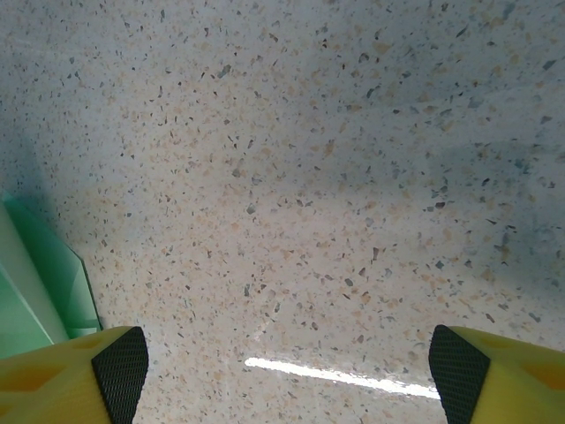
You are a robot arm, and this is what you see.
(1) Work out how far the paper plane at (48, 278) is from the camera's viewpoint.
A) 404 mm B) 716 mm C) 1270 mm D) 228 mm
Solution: D) 228 mm
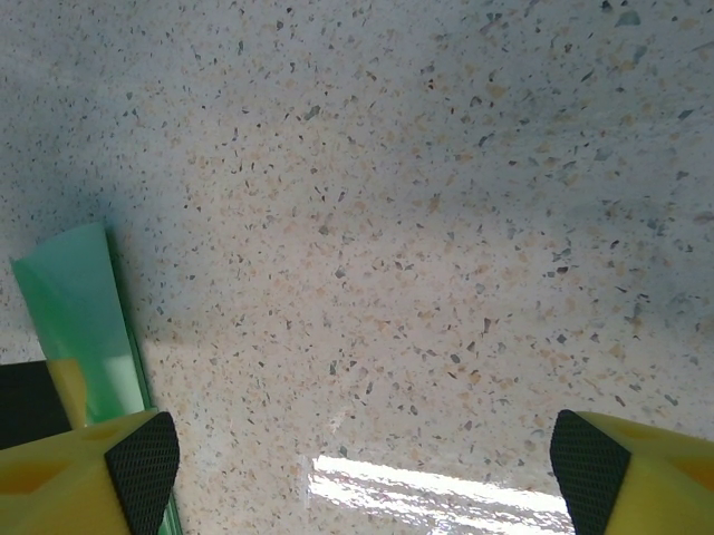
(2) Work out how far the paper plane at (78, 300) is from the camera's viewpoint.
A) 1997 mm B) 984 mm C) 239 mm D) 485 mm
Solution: C) 239 mm
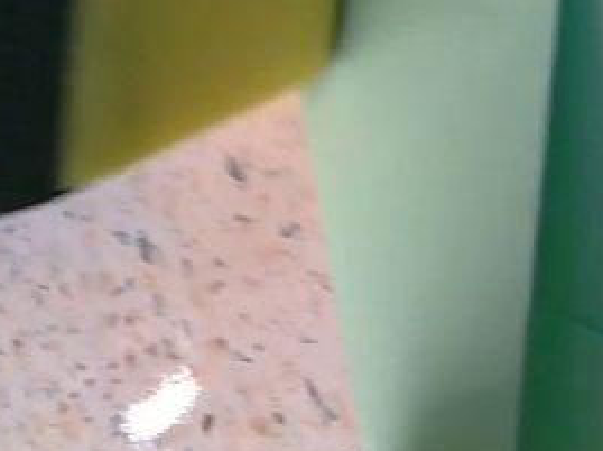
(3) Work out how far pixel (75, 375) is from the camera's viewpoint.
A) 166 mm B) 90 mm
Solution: A) 166 mm
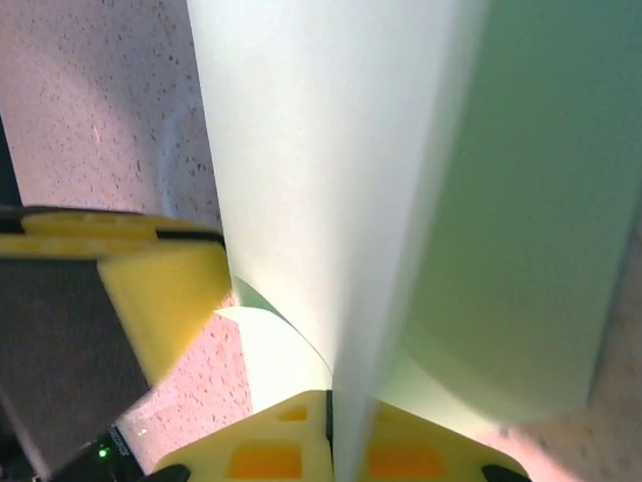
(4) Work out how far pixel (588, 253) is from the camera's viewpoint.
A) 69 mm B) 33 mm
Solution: A) 69 mm
